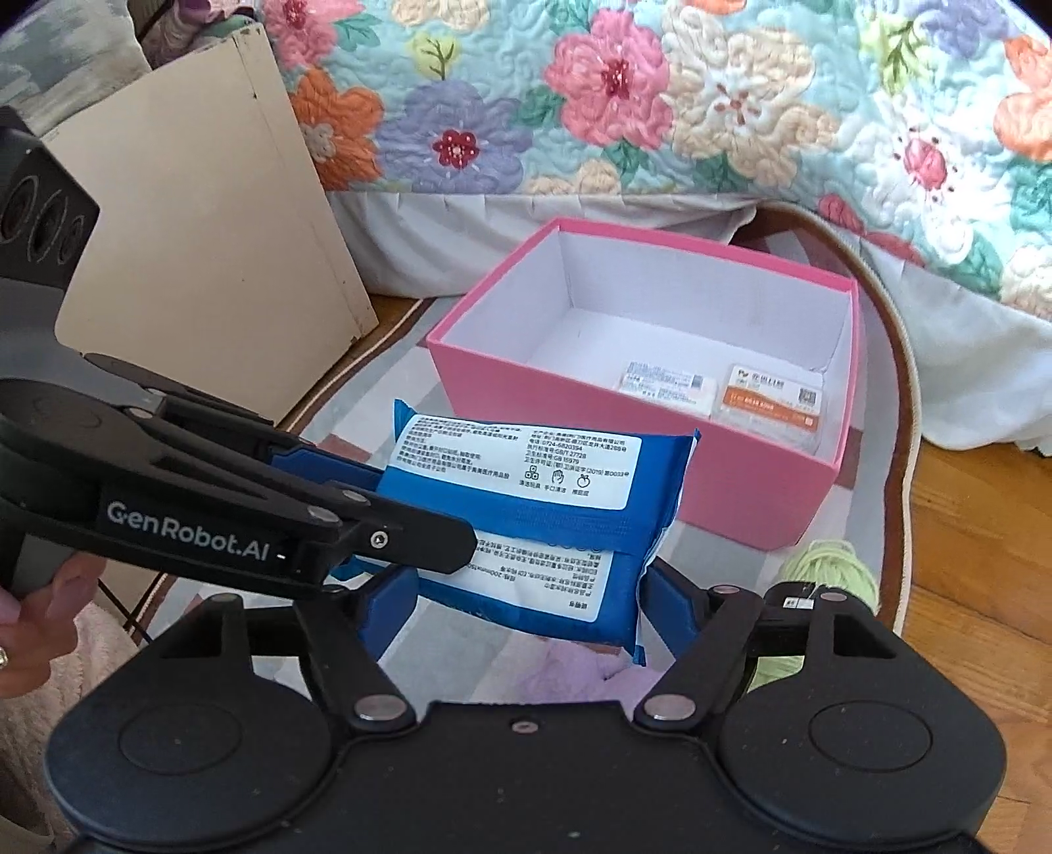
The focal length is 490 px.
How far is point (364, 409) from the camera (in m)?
0.470
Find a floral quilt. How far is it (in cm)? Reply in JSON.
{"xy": [648, 87], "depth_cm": 33.3}
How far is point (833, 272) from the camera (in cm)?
35.9
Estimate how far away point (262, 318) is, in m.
0.422
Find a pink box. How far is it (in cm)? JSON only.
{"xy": [542, 342], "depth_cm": 48.2}
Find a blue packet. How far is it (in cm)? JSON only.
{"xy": [571, 514], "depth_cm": 14.4}
